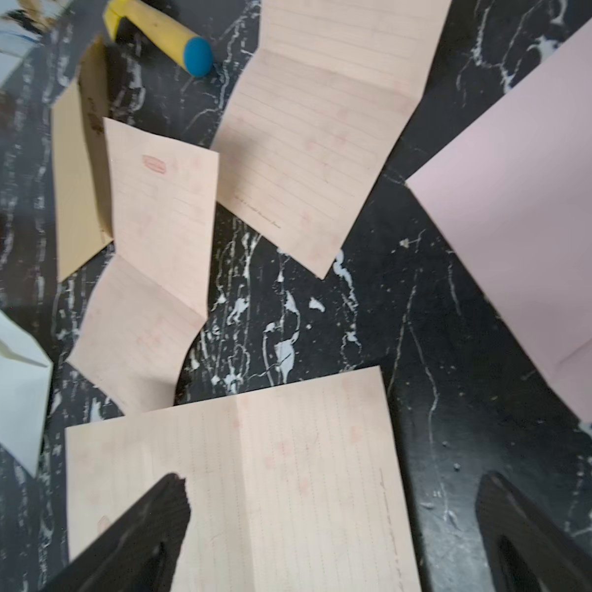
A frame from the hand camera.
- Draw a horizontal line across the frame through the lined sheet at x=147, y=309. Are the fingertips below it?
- yes
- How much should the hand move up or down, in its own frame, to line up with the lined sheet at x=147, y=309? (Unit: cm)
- down 3.8 centimeters
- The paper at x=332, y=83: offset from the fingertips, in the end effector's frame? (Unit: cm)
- left 0.2 centimeters, up 10.8 centimeters, forward 17.3 centimeters
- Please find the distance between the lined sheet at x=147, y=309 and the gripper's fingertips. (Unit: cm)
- 23.3 centimeters
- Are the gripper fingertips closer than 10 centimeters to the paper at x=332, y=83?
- no
